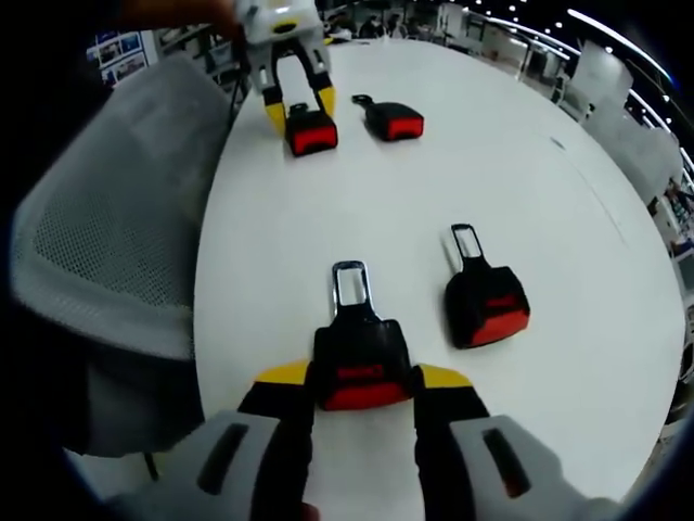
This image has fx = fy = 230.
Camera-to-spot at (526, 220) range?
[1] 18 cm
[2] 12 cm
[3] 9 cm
[1] 18 cm
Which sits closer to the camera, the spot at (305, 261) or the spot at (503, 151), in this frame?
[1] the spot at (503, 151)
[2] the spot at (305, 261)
[2] the spot at (305, 261)
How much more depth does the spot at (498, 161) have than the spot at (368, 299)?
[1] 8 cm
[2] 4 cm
[1] 8 cm
